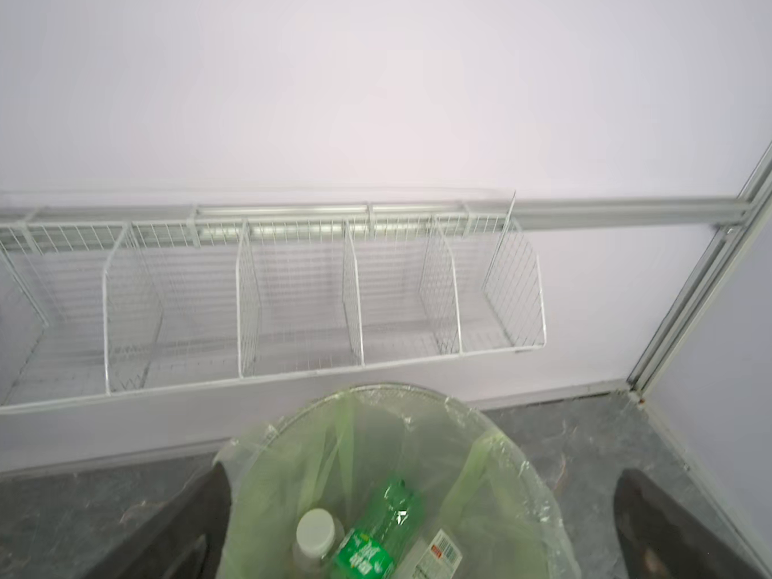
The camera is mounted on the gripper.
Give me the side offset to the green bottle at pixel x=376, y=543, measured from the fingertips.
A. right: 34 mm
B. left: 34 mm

B. left: 34 mm

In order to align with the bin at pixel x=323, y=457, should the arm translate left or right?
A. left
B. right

A. left

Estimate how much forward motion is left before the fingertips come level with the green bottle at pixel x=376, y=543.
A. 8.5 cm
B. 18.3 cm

B. 18.3 cm

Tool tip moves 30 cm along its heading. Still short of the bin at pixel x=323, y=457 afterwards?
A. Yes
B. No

B. No

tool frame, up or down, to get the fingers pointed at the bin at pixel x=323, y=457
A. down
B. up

A. down

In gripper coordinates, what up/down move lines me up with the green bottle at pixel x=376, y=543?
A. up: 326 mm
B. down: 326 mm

B. down: 326 mm

